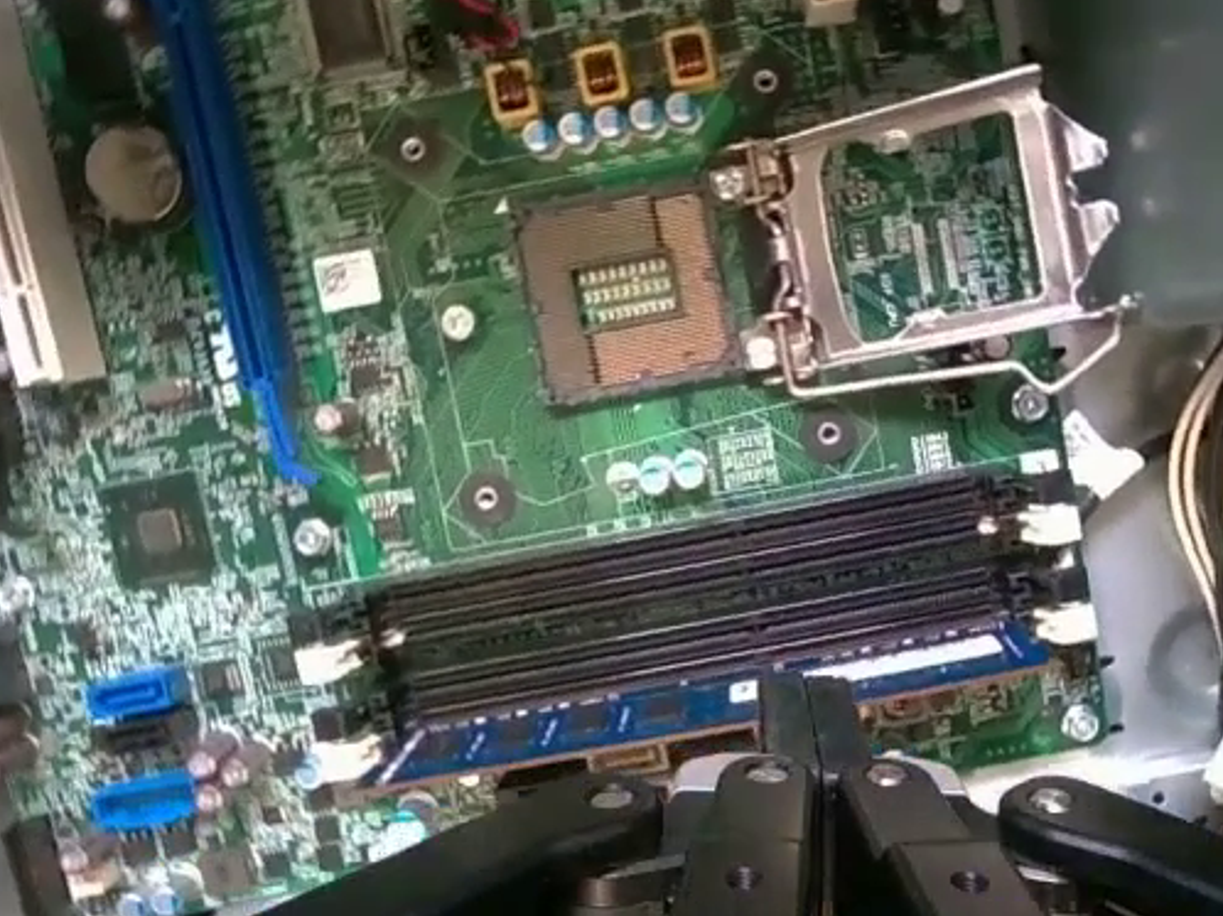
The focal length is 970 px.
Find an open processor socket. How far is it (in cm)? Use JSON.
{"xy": [625, 293], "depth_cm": 20.4}
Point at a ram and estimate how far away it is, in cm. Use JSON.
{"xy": [688, 710], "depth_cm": 19.2}
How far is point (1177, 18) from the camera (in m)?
0.15
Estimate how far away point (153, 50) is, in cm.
19.7
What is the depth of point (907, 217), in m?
0.20
